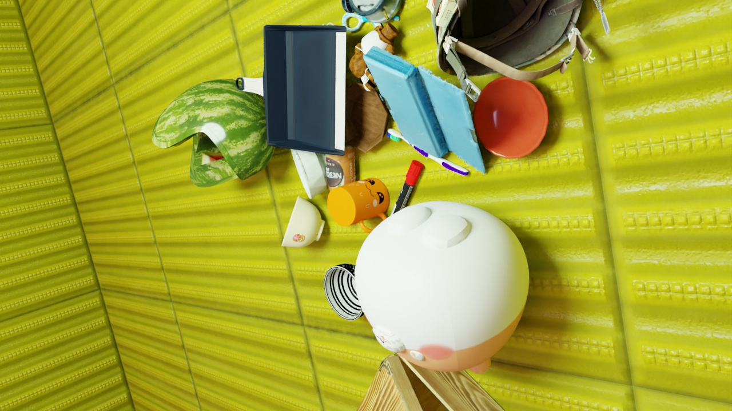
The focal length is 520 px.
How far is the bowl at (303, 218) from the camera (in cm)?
117.4
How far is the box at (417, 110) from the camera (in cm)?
80.5
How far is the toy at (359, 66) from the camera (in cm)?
92.5
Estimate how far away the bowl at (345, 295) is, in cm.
112.2
